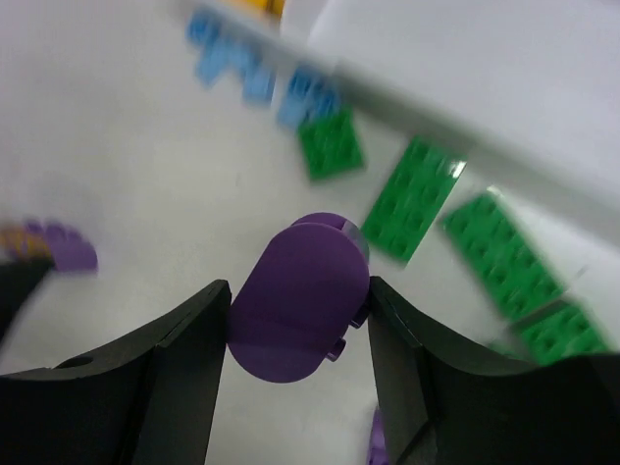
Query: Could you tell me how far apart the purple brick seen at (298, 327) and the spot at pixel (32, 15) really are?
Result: Looks like 310 millimetres.
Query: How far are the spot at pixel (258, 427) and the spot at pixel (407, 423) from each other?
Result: Around 177 millimetres.
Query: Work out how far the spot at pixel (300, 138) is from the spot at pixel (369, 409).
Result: Straight line: 155 millimetres.
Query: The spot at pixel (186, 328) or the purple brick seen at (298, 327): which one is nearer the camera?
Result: The spot at pixel (186, 328) is closest.
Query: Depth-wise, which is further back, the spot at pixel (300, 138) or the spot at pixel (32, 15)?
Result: The spot at pixel (32, 15) is deeper.
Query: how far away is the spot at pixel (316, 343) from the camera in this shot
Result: Its depth is about 134 millimetres.
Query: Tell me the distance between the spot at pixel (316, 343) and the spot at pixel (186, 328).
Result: Just about 53 millimetres.
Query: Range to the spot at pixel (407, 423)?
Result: Approximately 84 millimetres.
